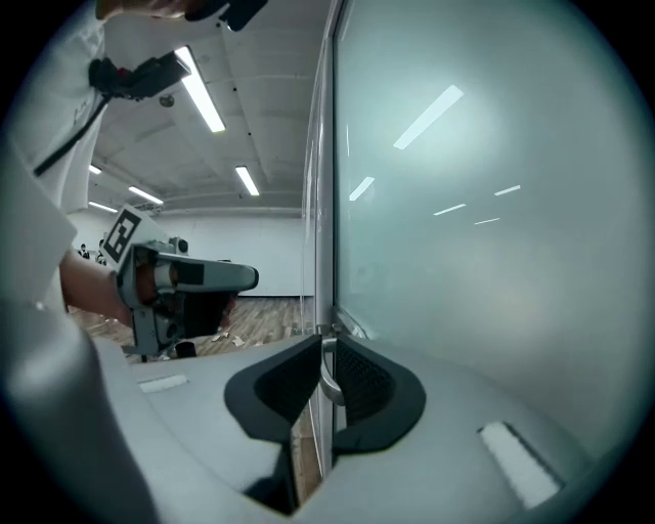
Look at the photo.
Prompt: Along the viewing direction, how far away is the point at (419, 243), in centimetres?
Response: 13.2 centimetres.

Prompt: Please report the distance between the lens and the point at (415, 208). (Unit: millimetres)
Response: 136 millimetres.

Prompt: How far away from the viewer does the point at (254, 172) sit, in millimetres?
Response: 3737 millimetres.

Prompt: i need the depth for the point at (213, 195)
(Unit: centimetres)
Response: 385.1 centimetres.

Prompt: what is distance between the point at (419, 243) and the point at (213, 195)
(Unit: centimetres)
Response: 550.2 centimetres.

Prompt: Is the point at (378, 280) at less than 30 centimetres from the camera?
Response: Yes.

